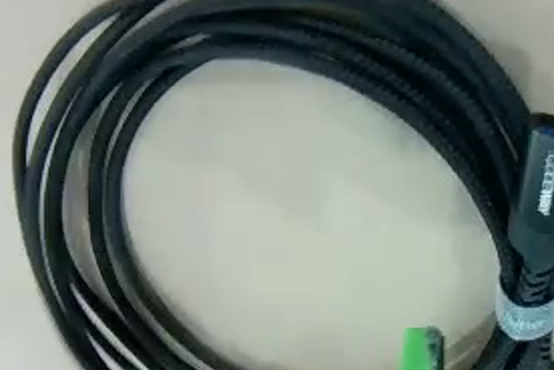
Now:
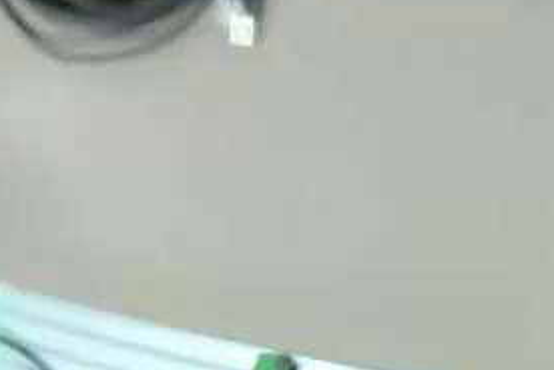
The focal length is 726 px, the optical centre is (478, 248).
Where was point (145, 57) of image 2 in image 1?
out of view
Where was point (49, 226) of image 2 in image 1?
out of view
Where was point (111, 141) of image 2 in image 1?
out of view
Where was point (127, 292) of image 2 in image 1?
out of view
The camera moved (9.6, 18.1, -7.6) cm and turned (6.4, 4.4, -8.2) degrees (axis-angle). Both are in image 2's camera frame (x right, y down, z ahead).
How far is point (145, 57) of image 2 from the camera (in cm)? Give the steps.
Match in image 1: out of view, so can't triangulate
Depth by eye: about 30.0 cm
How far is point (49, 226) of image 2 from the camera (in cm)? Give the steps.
Match in image 1: out of view, so can't triangulate
Depth by eye: about 34.2 cm
